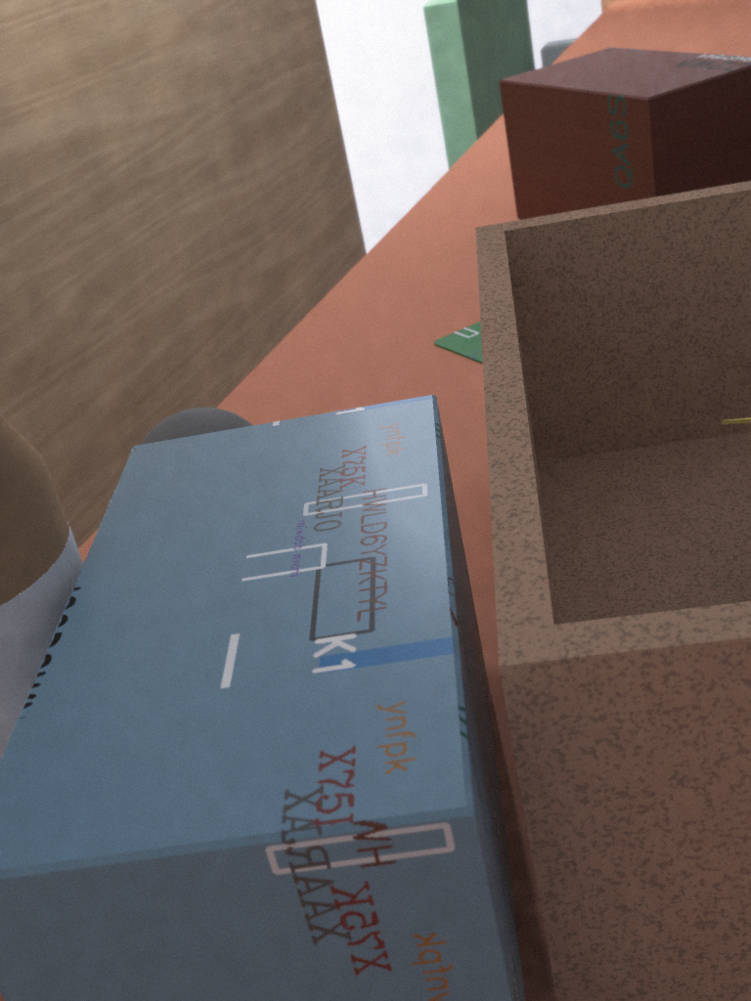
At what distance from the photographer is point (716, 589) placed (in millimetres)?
282

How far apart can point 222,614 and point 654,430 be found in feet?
0.651

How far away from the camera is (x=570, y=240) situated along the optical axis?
322 mm

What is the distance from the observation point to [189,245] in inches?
40.84

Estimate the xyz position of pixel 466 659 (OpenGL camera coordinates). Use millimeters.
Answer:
(14, -25, -186)

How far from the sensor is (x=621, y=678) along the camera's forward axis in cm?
15.5

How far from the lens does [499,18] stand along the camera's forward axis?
1.711 metres

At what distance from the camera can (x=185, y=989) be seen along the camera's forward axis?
0.154 m

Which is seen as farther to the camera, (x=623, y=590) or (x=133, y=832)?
(x=623, y=590)

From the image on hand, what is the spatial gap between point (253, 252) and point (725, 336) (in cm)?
86.6

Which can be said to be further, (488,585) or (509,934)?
(488,585)

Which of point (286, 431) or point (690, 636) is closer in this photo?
point (690, 636)

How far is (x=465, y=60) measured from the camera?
1.568m

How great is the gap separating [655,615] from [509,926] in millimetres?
60

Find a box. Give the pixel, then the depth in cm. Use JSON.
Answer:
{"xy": [626, 128], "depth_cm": 48.2}

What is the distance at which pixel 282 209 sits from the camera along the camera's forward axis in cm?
120.4

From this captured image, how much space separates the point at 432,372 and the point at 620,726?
289 millimetres

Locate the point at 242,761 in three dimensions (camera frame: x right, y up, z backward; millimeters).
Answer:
(-17, -34, -154)
